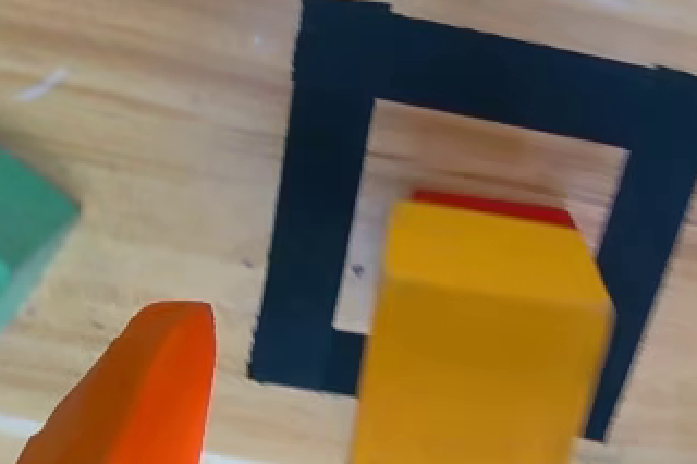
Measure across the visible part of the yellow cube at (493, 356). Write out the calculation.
Real size ≈ 3.8 cm
Edge pixels: (372, 335), (597, 374)
Size in pixels = √((597 - 372)² + (374 - 335)²) = 228 px
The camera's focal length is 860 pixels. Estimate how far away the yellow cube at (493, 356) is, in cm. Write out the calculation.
Distance from the camera = focal length · real size / size in pixels = 860 · 3.8 / 228 = 14.3 cm
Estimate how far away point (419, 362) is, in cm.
14.3
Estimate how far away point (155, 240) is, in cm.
21.9
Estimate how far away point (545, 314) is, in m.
0.14
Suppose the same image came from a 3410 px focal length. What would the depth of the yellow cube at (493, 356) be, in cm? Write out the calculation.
Distance from the camera = focal length · real size / size in pixels = 3410 · 3.8 / 228 = 56.8 cm
